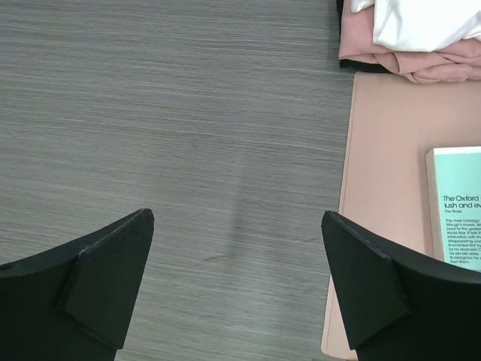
Pulling the pale pink board @ column 384, row 188 toward the side edge of the photo it's closest to: right or left?
right
Would turning the camera right swing it away from or toward the pale pink board @ column 384, row 188?
toward
Which sideways direction, left or right, would not bring the gripper nearer to the teal-covered book @ column 455, row 203 as the camera sees it?
left
If this image were projected onto a see-through screen, is the teal-covered book @ column 455, row 203 on the right or left for viewers behind the screen?
left
